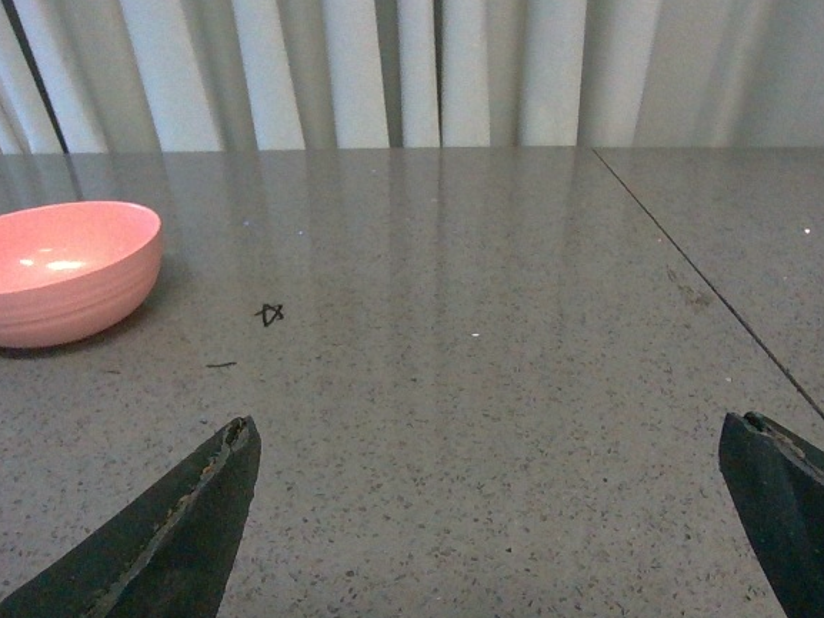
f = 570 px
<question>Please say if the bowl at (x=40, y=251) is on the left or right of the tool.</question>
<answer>Left</answer>
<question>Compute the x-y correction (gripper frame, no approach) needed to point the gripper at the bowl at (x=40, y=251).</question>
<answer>Left by 28.1 cm, down by 10.0 cm</answer>
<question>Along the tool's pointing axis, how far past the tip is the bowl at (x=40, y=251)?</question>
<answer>28.5 cm</answer>
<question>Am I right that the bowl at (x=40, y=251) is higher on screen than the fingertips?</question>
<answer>Yes</answer>
